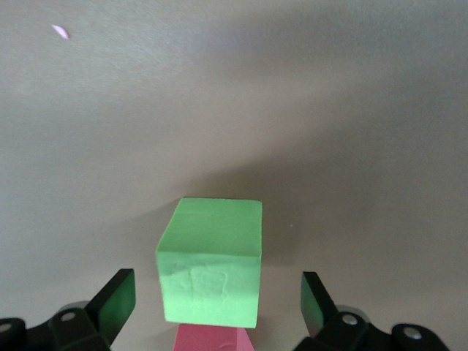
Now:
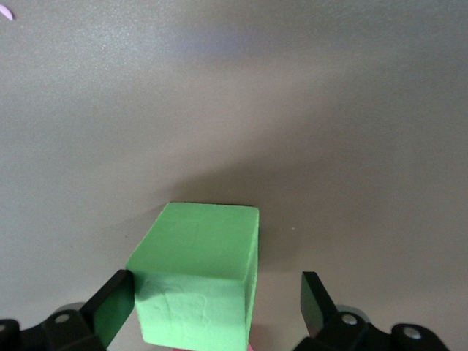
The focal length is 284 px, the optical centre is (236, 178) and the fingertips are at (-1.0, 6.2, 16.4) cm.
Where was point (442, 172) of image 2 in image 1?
[424, 181]
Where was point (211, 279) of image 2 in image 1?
[233, 257]
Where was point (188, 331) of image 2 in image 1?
[207, 307]
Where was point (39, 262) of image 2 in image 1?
[62, 247]
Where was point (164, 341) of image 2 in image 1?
[184, 317]
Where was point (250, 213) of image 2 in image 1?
[256, 205]
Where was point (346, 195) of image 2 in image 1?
[339, 197]
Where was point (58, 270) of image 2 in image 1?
[79, 256]
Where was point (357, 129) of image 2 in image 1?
[349, 140]
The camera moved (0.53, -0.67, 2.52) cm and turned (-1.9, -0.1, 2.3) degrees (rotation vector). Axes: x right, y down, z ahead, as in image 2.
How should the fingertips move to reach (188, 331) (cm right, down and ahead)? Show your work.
Same point in image 1: (207, 307)
Lens distortion: small
Corrected for the turn = (207, 307) rotated by (1.9, 0.1, -2.3) degrees = (213, 297)
Parallax in y = 297 - 331 = -34 px
Pixels from centre = 297 - 178 = 119 px
Depth = (focal length * move down - pixels from centre * move ahead) / parallax = (284 * (-0.67) - 119 * 2.52) / (-34) = (-190.28 - 299.88) / (-34) = -490.16 / (-34) = 14.4 cm
Right of the camera = (x - centre x) * depth / focal length = (188 - 236) * 14.4 / 284 = -2.4 cm
Down from the camera = (y - centre y) * depth / focal length = (331 - 178) * 14.4 / 284 = 7.8 cm
Offset = (right, down, depth) - fingertips = (-2.4, 7.8, 14.4) - (-1.0, 6.2, 16.4) = (-1.4, 1.6, -2.0) cm
Would closing now pinch that exact spot? maybe
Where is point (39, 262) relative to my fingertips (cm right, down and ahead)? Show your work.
Same point in image 1: (62, 247)
Lens distortion: small
Corrected for the turn = (62, 247) rotated by (1.9, 0.1, -2.3) degrees = (67, 244)
Parallax in x = 67 - 39 = 28 px
Pixels from centre = 67 - 236 = -169 px
Depth = (focal length * move right - pixels from centre * move ahead) / parallax = (284 * 0.53 - (-169) * 2.52) / 28 = (150.52 - (-425.88)) / 28 = 576.4 / 28 = 20.6 cm
Right of the camera: about -14.5 cm
Down from the camera: about 6.1 cm
Offset = (right, down, depth) - fingertips = (-14.5, 6.1, 20.6) - (-1.0, 6.2, 16.4) = (-13.5, -0.1, 4.2) cm
Would closing now pinch that exact spot? no
